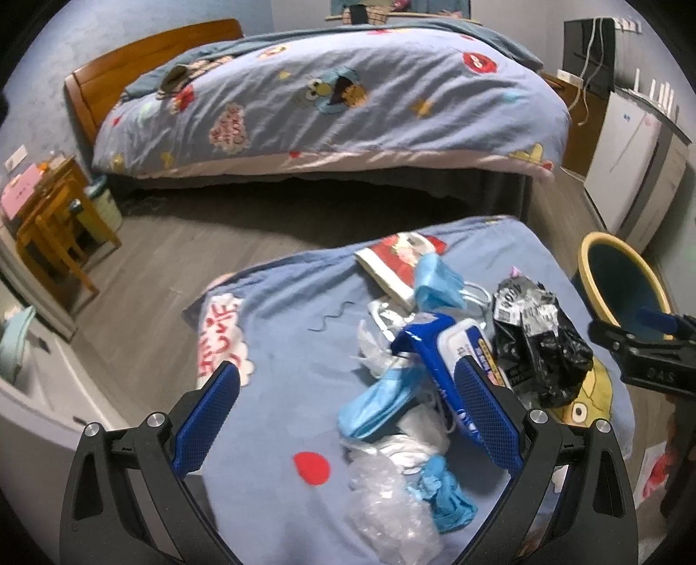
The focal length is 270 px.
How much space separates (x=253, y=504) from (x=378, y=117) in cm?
65.2

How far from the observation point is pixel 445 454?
20.6cm

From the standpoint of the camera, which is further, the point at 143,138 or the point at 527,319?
the point at 143,138

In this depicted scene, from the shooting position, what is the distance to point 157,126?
685 millimetres

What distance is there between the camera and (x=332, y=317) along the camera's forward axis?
312mm

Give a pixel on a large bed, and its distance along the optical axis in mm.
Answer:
(331, 99), 493 mm

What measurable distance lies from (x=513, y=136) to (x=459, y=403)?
0.417m

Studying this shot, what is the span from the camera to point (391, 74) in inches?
16.63

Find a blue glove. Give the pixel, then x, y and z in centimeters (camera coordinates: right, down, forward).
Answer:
(444,491), at (7.8, 16.7, 16.1)

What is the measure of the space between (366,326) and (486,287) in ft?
0.542

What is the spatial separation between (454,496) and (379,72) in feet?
2.237

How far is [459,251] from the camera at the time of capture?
1.163 ft

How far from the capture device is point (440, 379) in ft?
0.586

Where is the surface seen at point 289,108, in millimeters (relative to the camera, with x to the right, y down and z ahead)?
(-141, -432, 533)

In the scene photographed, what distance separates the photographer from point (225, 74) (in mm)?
543

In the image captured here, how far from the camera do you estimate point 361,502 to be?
163 mm

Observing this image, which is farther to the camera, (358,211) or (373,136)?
(358,211)

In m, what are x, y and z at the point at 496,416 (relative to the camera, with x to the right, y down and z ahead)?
(0.049, 0.043, 0.071)

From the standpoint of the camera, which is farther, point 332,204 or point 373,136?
point 332,204
